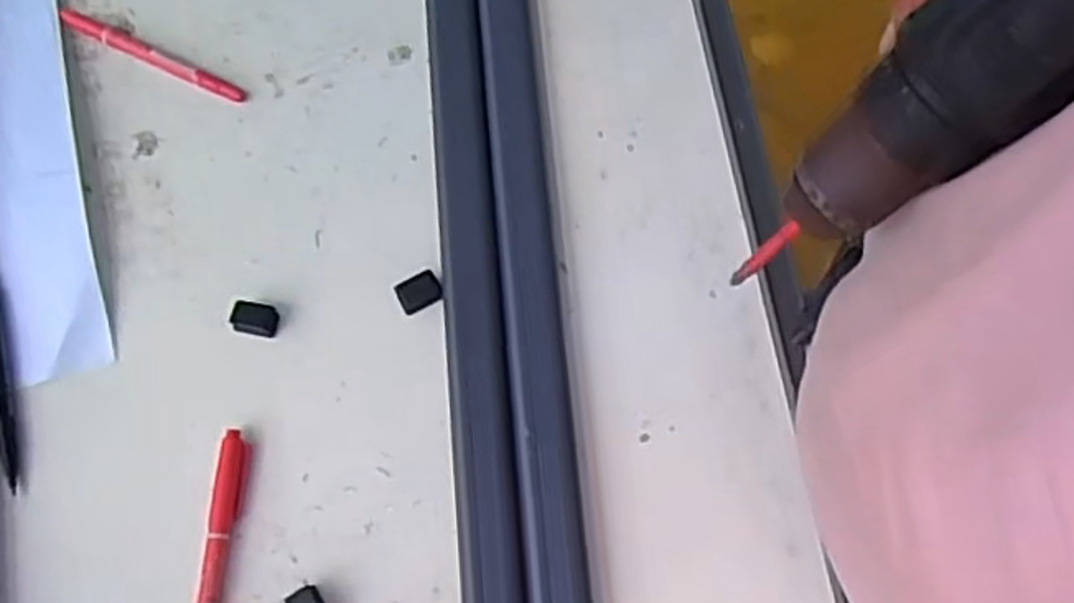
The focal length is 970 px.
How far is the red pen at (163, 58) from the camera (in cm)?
54.5
